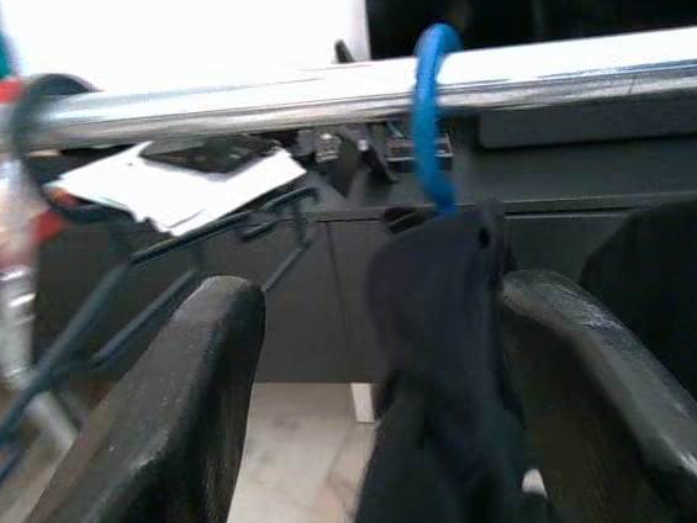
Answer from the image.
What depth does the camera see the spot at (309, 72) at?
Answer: 0.163 m
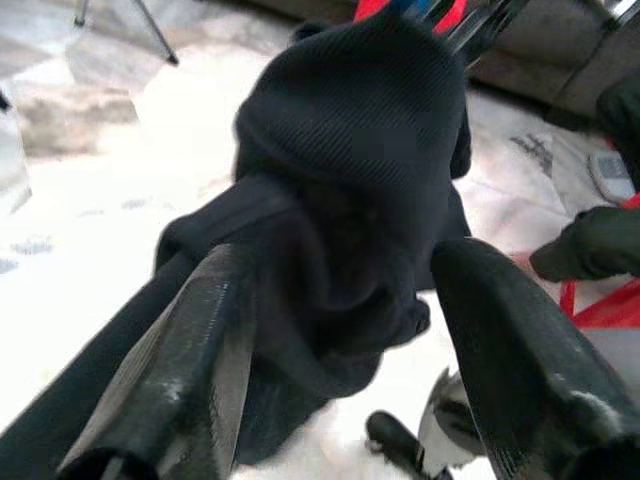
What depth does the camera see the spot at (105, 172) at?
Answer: 1.054 m
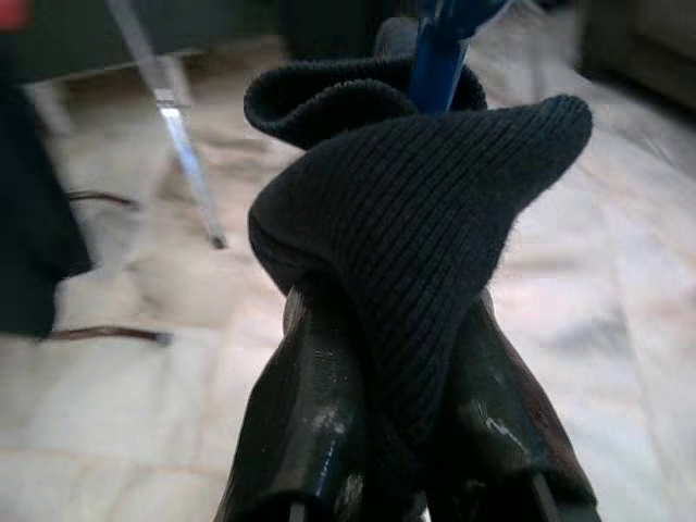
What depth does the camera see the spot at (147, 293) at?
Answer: 0.987 m
